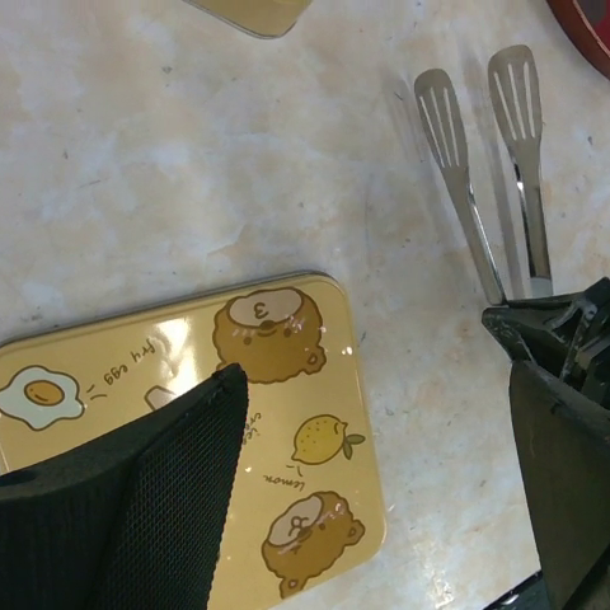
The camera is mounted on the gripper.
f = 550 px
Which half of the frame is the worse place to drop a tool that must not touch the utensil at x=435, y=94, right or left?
Right
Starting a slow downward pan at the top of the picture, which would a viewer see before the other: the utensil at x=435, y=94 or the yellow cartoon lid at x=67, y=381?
The utensil
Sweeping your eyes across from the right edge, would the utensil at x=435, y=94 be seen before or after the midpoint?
Before
